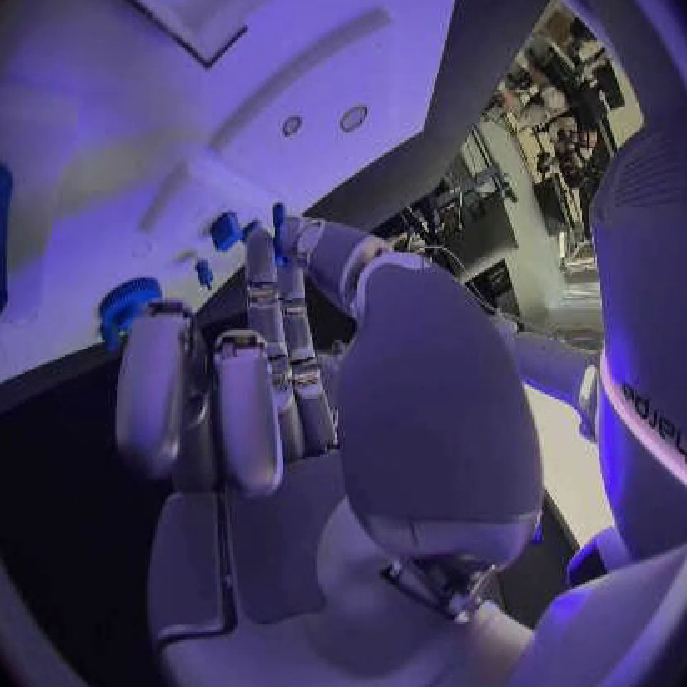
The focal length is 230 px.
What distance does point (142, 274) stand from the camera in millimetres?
140

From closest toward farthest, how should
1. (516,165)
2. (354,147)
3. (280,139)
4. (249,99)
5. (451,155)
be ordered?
(249,99), (280,139), (354,147), (451,155), (516,165)

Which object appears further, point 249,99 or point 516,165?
point 516,165

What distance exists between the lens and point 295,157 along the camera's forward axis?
14.4cm

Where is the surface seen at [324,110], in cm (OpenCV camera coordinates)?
(-1.2, -11.7, 11.1)

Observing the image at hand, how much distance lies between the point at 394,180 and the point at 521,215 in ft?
10.378

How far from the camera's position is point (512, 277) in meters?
2.494

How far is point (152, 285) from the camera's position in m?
0.154

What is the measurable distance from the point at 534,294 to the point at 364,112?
352.0cm

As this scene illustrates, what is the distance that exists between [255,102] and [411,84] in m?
0.124

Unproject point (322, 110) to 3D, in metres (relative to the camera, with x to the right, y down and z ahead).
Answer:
(-0.013, -0.116, 0.110)

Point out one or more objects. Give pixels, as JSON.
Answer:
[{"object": "board", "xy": [112, 90]}, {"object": "gear", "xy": [125, 307]}]

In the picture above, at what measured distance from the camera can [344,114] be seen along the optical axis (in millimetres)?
123

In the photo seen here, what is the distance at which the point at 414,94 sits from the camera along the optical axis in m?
0.138

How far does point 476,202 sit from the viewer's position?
1177mm

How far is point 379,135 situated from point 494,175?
4.506ft

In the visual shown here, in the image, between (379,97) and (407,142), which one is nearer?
(379,97)

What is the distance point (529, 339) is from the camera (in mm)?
378
